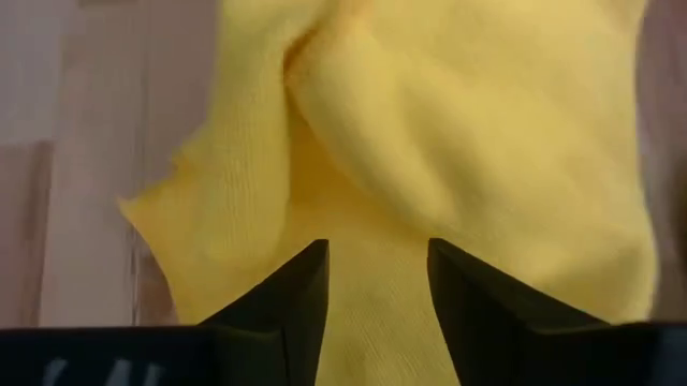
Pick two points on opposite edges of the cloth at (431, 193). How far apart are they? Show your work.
True span ≈ 20.7 cm
Endpoints: (143, 193), (641, 193)
Span in pixels = 641 − 143 = 498 px
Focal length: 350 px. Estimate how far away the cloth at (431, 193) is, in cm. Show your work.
Depth = focal length × true span / span in pixels = 350 × 20.7 / 498 = 14.5 cm
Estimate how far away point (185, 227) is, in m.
0.136
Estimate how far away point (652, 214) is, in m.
0.139
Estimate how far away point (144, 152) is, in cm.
15.6
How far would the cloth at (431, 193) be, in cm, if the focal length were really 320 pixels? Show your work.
Depth = focal length × true span / span in pixels = 320 × 20.7 / 498 = 13.3 cm
